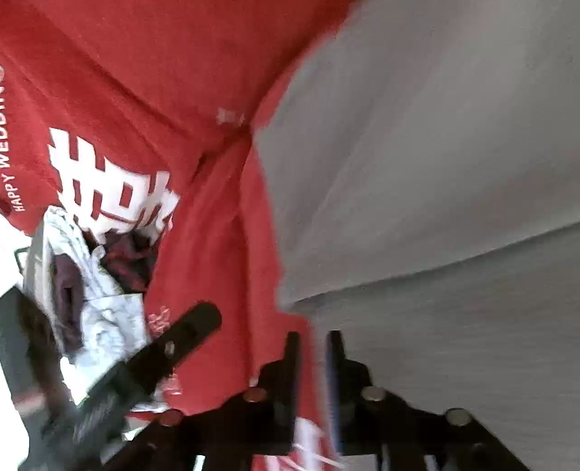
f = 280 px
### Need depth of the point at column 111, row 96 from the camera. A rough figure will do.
About 0.24 meters.

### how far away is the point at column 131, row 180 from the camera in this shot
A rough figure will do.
About 0.39 meters.

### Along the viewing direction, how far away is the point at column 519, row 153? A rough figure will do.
About 0.09 meters.

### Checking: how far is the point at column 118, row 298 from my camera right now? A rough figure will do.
About 0.54 meters.

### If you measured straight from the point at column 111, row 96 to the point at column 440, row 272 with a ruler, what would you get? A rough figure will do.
About 0.35 meters.

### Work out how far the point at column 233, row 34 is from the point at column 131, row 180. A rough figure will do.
About 0.29 meters.

